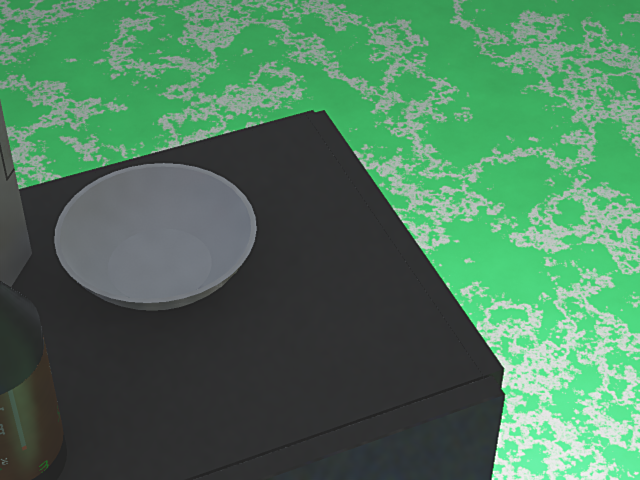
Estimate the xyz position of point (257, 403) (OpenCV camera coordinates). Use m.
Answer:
(-0.032, 0.085, 0.686)

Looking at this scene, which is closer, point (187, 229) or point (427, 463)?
point (427, 463)

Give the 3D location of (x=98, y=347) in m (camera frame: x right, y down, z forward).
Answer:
(-0.119, 0.058, 0.713)

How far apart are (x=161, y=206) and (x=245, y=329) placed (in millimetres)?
101

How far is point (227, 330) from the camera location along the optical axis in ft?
2.37

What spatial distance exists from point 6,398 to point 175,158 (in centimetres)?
26.9

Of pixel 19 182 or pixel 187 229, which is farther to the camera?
pixel 19 182

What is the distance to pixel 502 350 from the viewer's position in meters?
1.46

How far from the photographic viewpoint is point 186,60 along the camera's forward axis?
1.84 metres

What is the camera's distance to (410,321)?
2.387 feet

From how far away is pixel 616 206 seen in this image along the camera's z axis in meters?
1.63

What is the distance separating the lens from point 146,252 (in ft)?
2.49

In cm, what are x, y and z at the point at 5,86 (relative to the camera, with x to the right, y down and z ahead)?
(-42.6, -20.8, 179.7)

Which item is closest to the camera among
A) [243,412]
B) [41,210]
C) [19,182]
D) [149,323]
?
[243,412]

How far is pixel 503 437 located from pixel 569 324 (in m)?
0.18

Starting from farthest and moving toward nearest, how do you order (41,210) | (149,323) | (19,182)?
(19,182) → (41,210) → (149,323)

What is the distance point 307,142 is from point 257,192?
0.06 meters

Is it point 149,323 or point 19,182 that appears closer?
point 149,323

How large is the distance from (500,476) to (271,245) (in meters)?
0.66

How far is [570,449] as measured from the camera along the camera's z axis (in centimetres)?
136.8

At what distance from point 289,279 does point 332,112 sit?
3.377 feet

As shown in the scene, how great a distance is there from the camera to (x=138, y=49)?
1858 millimetres

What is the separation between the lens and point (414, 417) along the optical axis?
680 millimetres
